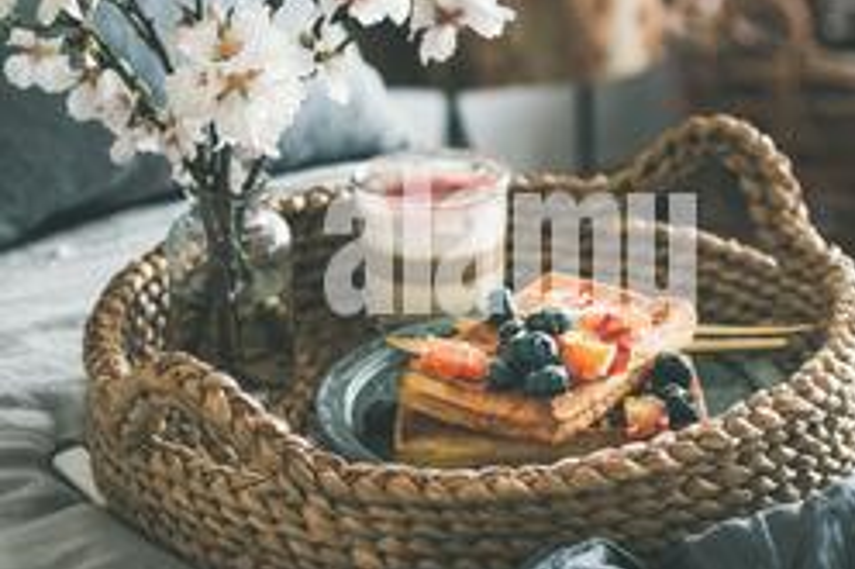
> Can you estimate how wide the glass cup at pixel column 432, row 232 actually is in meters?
0.08 meters
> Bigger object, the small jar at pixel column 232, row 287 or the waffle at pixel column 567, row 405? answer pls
the waffle
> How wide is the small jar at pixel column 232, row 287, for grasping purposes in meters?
0.07 meters
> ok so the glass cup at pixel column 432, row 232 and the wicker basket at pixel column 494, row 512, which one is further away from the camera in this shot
the glass cup
